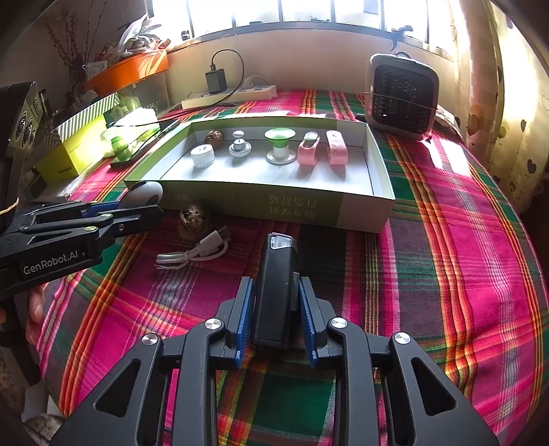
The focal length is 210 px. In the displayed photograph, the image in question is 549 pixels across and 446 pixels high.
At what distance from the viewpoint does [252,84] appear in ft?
1.478

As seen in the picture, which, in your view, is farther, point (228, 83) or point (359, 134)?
point (228, 83)

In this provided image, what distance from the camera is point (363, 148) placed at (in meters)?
0.235

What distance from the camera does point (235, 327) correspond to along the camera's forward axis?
0.078m

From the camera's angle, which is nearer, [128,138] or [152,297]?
[152,297]

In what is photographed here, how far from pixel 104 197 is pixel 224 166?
192mm

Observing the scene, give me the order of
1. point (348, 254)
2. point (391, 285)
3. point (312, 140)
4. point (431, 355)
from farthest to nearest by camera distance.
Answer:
point (312, 140), point (348, 254), point (391, 285), point (431, 355)

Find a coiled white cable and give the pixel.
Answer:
(197, 252)

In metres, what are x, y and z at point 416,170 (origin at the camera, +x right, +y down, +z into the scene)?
(0.177, -0.074, 0.208)

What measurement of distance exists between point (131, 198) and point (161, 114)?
0.552 metres

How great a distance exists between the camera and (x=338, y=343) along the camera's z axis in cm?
7.0

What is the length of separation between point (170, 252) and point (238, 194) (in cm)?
7.3

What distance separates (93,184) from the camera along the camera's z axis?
0.267 metres

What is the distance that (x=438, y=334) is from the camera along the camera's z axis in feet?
0.306

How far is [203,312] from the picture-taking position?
0.404ft

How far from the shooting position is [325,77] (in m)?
0.460

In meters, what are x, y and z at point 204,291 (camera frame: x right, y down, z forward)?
(-0.046, 0.041, 0.133)

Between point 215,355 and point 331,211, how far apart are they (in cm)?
11.7
